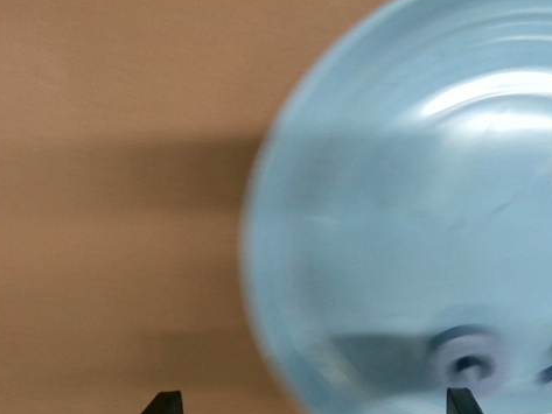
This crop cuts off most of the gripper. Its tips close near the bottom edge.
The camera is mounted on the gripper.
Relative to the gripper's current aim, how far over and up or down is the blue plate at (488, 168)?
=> 6.4 centimetres right, 8.3 centimetres up
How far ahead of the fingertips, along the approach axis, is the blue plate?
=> 1.2 centimetres
